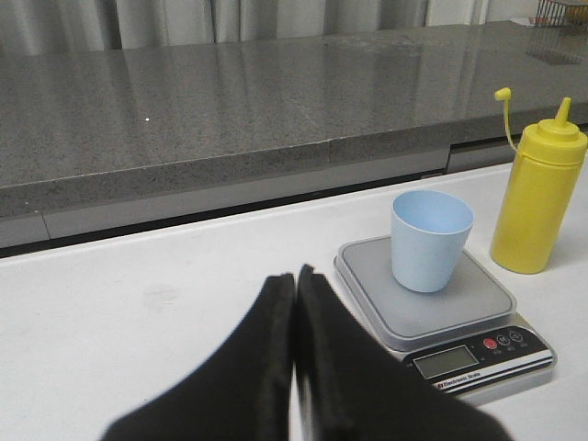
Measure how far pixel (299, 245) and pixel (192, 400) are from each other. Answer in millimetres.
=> 513 millimetres
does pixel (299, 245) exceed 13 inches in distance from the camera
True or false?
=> true
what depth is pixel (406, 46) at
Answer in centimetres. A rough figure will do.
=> 108 centimetres
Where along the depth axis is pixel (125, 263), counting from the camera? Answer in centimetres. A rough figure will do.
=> 55 centimetres
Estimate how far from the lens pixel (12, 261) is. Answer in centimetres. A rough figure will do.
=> 55 centimetres
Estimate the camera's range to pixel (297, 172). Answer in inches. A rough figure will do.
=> 25 inches
